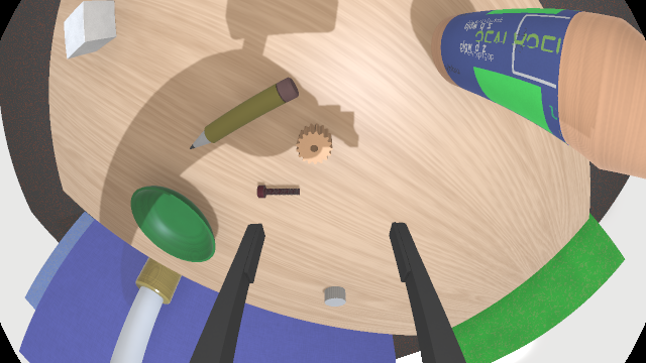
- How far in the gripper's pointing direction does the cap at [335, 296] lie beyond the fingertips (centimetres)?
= 6.5
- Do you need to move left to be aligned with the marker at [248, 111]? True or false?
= True.
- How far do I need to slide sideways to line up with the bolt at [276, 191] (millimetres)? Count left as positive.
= 42
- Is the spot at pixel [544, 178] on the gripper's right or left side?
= right
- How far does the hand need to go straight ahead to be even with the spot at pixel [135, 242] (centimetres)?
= 8.2
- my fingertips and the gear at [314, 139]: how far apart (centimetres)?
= 6.8
